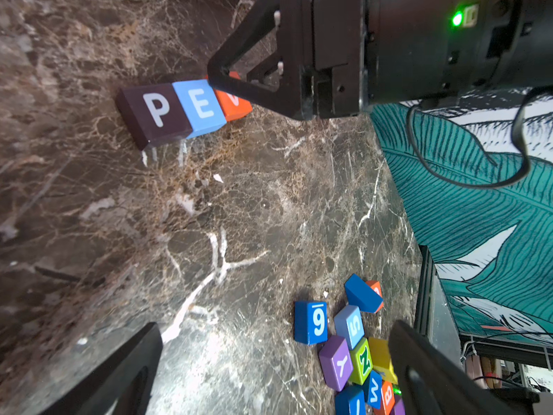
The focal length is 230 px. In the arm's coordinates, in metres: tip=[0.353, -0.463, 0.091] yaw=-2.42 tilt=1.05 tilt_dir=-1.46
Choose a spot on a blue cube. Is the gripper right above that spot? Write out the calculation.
Blue cube: pixel (361, 296)
Spot straight below the gripper: (194, 317)
Gap right in the image: about 0.191 m
Gap up in the image: about 0.007 m
Image right, in the arm's axes = (cos(yaw), sin(yaw)) = (cos(-2.42), sin(-2.42)) = (-0.751, -0.661)
Image up, in the arm's axes = (-sin(yaw), cos(yaw)) = (0.661, -0.751)
Move = gap right * image right + gap up * image up = 0.191 * (-0.751, -0.661) + 0.007 * (0.661, -0.751) = (-0.139, -0.132) m
New position = tip + move = (0.353, -0.463) + (-0.139, -0.132) = (0.214, -0.595) m
Distance to move = sqrt((-0.139)^2 + (-0.132)^2) = 0.192 m
Lined up (within 0.02 m)? 0.192 >= 0.02, so no
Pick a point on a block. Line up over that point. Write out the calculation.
Block: pixel (195, 94)
Spot straight below the gripper: (194, 317)
Gap right in the image: about -0.024 m
Gap up in the image: about 0.128 m
Image right, in the arm's axes = (cos(yaw), sin(yaw)) = (cos(-2.42), sin(-2.42)) = (-0.751, -0.661)
Image up, in the arm's axes = (-sin(yaw), cos(yaw)) = (0.661, -0.751)
Move = gap right * image right + gap up * image up = -0.024 * (-0.751, -0.661) + 0.128 * (0.661, -0.751) = (0.103, -0.080) m
New position = tip + move = (0.353, -0.463) + (0.103, -0.080) = (0.456, -0.543) m
Distance to move = sqrt(0.103^2 + (-0.080)^2) = 0.130 m
Lined up before the move (within 0.02 m)? 0.130 >= 0.02, so no
